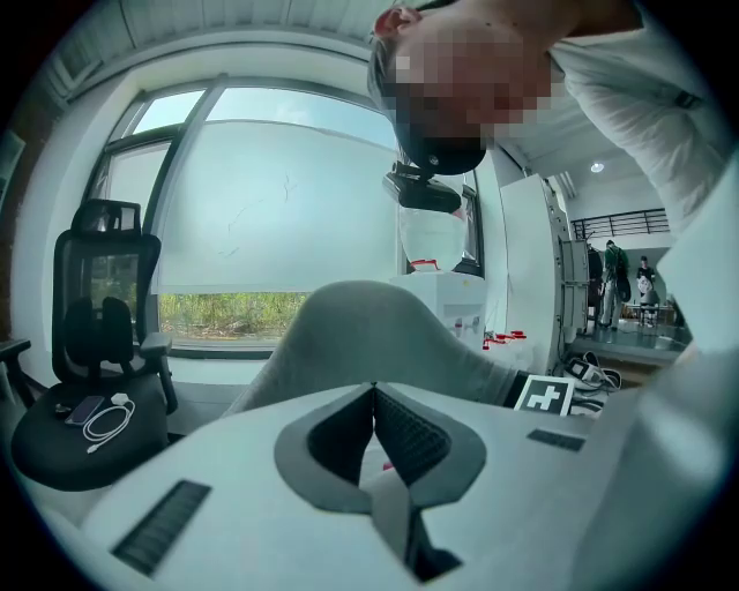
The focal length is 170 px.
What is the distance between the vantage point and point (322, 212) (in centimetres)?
101.0

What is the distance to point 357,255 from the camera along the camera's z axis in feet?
3.63

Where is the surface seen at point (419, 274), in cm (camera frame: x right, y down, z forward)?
(16.7, -7.3, 55.4)

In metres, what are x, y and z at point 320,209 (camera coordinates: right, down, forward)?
(-0.304, -0.547, 1.003)

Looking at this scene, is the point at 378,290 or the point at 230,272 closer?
the point at 378,290

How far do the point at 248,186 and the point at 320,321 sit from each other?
110.0 cm

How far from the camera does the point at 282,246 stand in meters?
0.93

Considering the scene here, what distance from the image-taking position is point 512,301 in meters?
1.21

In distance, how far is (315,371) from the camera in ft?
0.88

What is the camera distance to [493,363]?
0.944ft

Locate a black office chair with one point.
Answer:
[99,336]

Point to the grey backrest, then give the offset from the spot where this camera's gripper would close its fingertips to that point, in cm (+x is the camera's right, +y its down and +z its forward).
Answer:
[358,336], offset (-2.7, 2.2, 20.6)

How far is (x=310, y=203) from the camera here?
97.6 centimetres

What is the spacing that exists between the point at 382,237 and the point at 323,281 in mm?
509

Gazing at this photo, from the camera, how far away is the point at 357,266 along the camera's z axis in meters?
1.11

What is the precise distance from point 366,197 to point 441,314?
99.3 centimetres

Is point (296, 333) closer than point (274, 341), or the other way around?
point (296, 333)

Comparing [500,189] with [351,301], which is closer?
[351,301]

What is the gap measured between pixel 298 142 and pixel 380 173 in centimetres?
63.2
